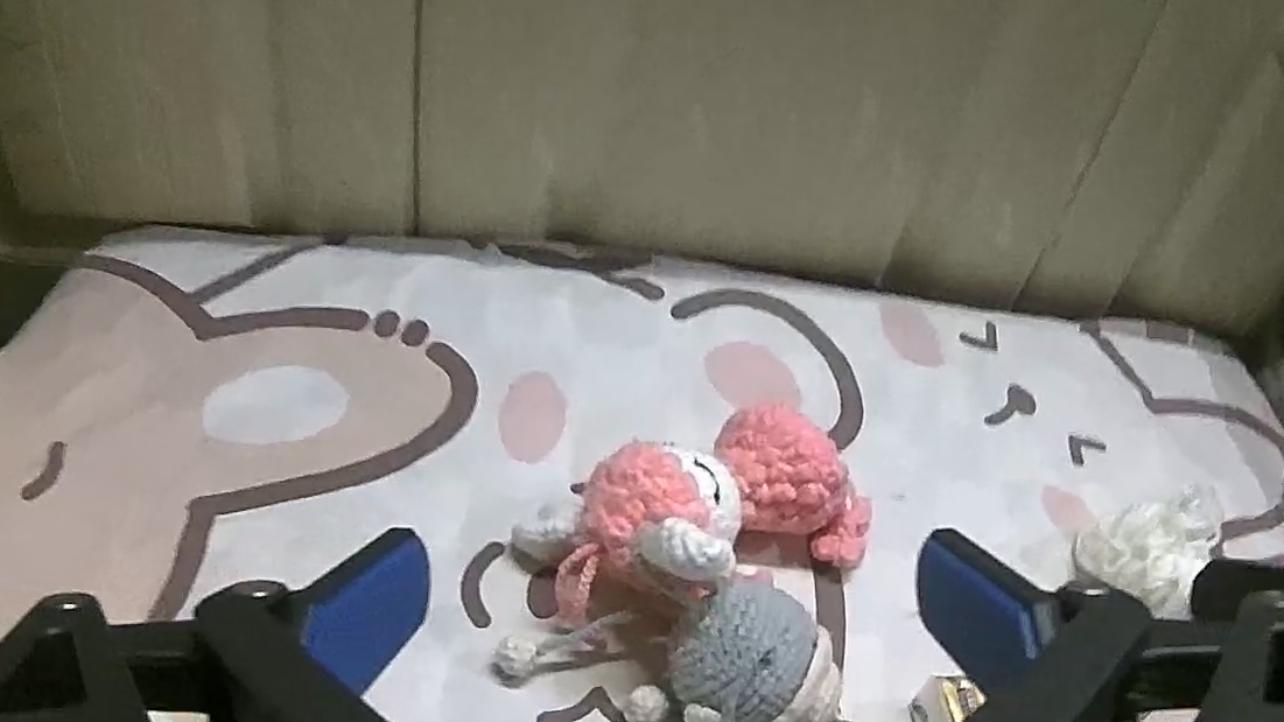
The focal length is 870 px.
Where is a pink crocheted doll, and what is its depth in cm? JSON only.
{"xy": [673, 496], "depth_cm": 28.5}
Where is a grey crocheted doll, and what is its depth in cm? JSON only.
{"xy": [750, 674], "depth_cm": 25.1}
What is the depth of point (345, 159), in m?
0.41
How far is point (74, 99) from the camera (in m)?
0.36
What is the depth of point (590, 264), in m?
0.45
